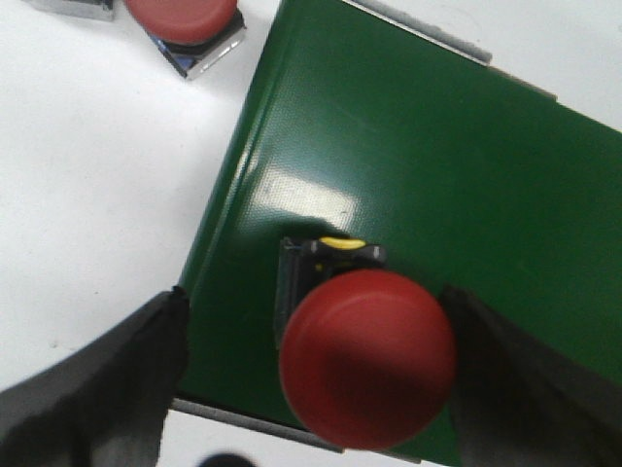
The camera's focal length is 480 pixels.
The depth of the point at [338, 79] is 6.7 in.
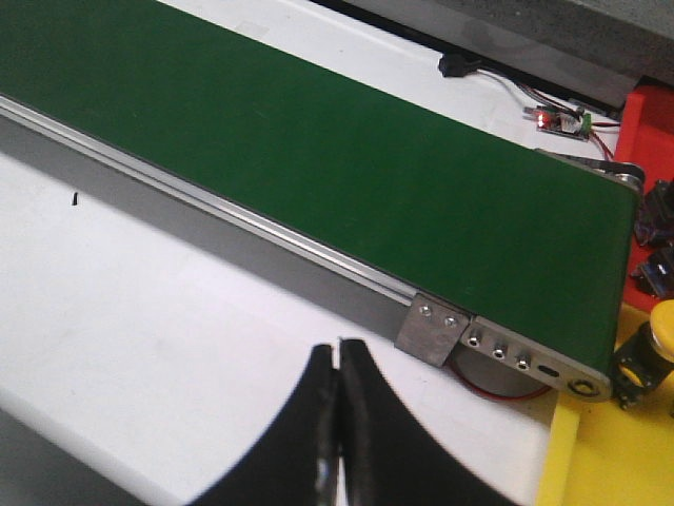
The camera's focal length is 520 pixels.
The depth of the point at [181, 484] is 11.3 in.
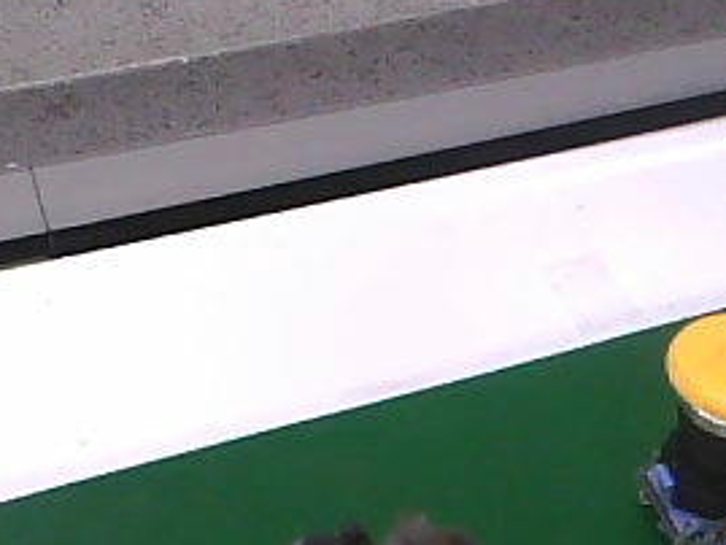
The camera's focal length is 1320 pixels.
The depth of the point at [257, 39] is 22.1 in.
